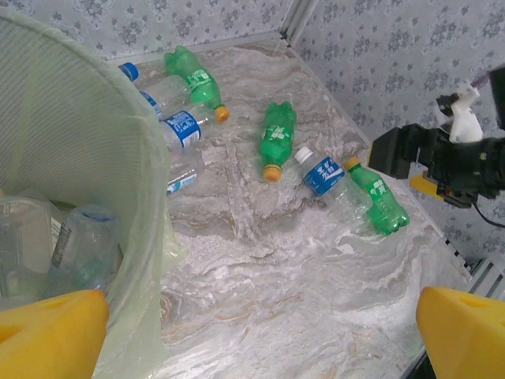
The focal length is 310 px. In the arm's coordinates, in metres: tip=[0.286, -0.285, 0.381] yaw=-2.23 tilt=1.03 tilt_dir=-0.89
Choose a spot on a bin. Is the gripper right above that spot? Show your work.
Bin: at (81, 138)
Where the gripper would land: (160, 358)
Gap right in the picture ≈ -0.111 m
Gap up in the picture ≈ 0.163 m
Picture right, in the arm's axes = (cos(yaw), sin(yaw)) = (cos(-2.23), sin(-2.23)) = (-0.612, -0.790)
Picture up, in the arm's axes = (-sin(yaw), cos(yaw)) = (0.790, -0.612)
Move = gap right * picture right + gap up * picture up = -0.111 * (-0.612, -0.790) + 0.163 * (0.790, -0.612) = (0.197, -0.012) m
New position = tip + move = (0.286, -0.285) + (0.197, -0.012) = (0.483, -0.297) m
Distance to move = sqrt(0.197^2 + (-0.012)^2) = 0.197 m
Lined up (within 0.02 m)? 0.197 >= 0.02, so no
